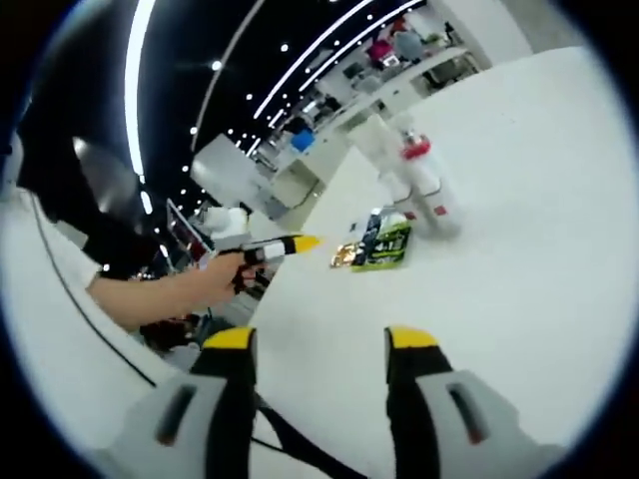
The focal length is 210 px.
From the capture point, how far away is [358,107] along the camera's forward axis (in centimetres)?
235.9

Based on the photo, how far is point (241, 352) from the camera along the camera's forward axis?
0.261 ft

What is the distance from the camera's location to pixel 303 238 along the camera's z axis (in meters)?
0.353

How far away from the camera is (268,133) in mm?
4903

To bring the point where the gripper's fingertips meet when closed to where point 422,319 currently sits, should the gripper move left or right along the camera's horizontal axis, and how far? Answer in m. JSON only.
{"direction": "right", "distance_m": 0.109}

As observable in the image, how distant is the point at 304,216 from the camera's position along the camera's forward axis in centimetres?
327.2

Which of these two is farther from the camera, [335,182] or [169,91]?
[169,91]

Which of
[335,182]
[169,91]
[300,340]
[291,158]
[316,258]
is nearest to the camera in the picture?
[300,340]

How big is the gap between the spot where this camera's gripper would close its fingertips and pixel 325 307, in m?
0.242

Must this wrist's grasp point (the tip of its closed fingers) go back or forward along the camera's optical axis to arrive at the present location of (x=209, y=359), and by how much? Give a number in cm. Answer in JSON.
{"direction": "back", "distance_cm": 5.7}

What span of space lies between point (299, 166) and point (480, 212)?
3924 mm

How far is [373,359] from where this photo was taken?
0.728 ft

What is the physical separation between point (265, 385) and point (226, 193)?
4.581 meters

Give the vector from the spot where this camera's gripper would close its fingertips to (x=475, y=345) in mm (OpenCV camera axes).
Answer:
(142, 53, 15)

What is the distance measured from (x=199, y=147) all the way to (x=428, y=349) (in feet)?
17.295

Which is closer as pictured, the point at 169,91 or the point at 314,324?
the point at 314,324

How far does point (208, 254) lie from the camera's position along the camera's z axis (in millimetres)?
626

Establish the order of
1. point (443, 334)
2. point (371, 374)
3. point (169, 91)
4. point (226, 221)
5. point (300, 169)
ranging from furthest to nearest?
1. point (300, 169)
2. point (169, 91)
3. point (226, 221)
4. point (371, 374)
5. point (443, 334)

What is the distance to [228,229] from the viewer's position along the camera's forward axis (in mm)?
313

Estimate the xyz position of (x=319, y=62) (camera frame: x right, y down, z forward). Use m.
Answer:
(-0.022, -4.870, 4.325)

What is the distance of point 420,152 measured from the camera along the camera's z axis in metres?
0.214

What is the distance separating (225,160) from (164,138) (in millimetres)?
1718

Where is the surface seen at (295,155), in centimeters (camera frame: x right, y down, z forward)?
(-40.8, -129.3, 312.5)

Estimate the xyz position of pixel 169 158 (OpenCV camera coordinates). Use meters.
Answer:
(-2.982, -1.547, 3.101)

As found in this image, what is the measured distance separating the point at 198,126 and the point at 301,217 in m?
2.663

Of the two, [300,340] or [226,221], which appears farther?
[300,340]

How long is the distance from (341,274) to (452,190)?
0.248 m
